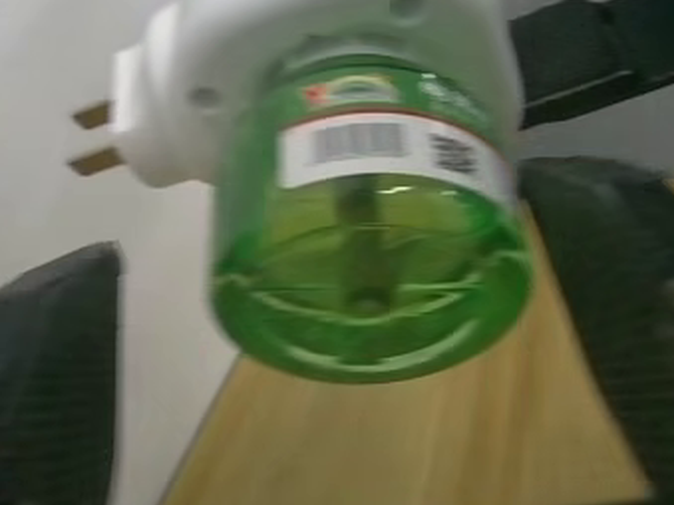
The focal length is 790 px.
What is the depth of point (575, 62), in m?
0.163
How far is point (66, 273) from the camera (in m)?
0.094
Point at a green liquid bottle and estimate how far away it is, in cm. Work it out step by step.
Position in the image: (374, 299)
Edge pixels: (370, 56), (370, 380)
Span in pixels = 380 - 56 = 324 px
Physical span: about 4.4 cm
Depth = focal length * physical span / span in pixels = 790 * 4.4 / 324 = 10.7 cm
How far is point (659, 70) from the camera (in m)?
0.156
